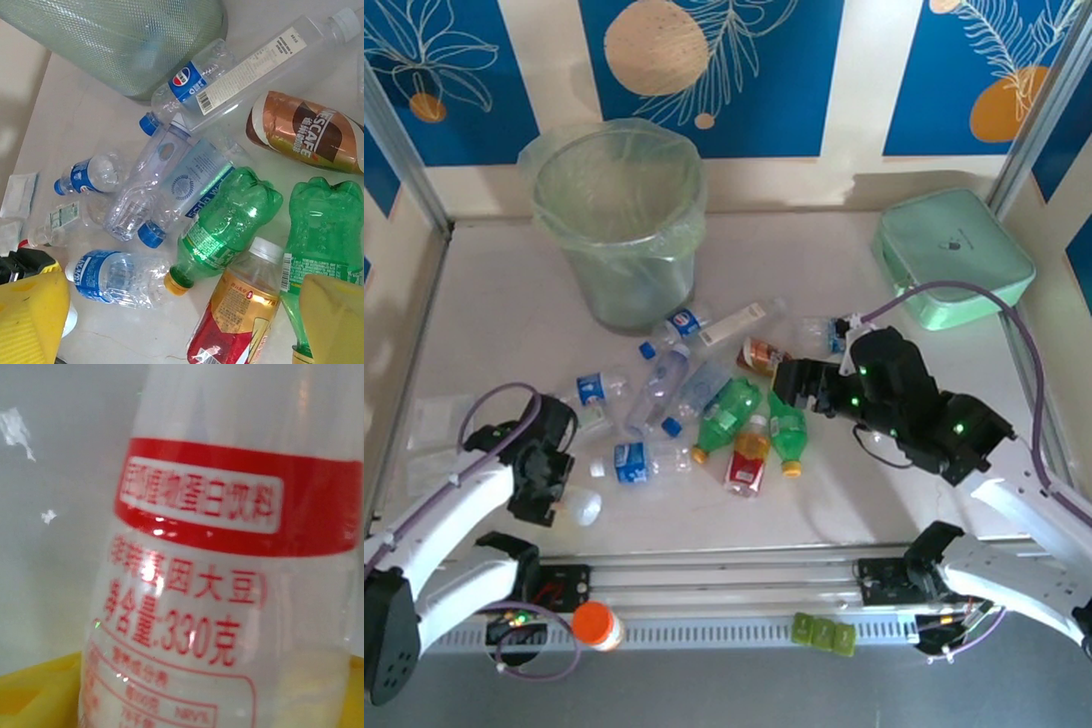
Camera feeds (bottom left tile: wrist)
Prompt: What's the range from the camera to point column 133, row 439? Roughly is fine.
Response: about 7 cm

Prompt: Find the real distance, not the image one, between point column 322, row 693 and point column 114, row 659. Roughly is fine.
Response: about 4 cm

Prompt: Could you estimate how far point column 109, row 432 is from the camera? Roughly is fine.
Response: about 8 cm

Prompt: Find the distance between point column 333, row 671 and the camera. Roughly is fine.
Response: about 6 cm

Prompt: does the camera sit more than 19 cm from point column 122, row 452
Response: no

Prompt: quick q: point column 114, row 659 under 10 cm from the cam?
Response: yes

